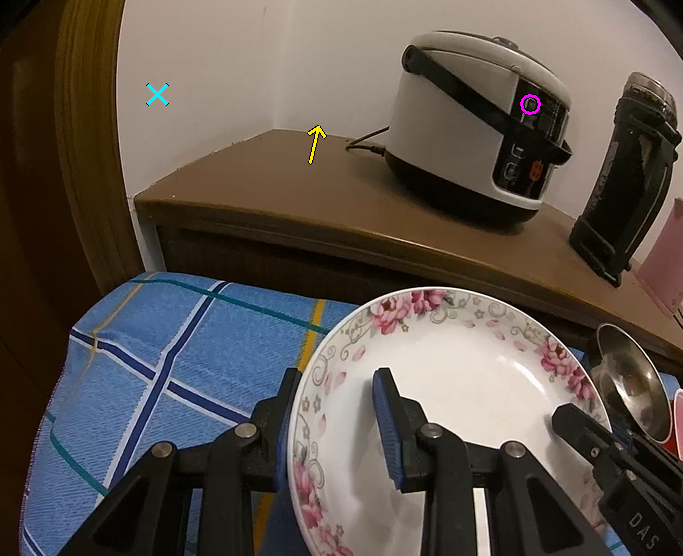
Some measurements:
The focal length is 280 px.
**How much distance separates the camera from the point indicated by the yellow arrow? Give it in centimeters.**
53.1 cm, roughly.

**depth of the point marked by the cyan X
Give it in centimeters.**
19.5 cm from the camera.

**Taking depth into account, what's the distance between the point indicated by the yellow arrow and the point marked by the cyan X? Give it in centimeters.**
roughly 38.3 cm

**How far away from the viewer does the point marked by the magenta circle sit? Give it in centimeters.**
Approximately 18.2 cm.

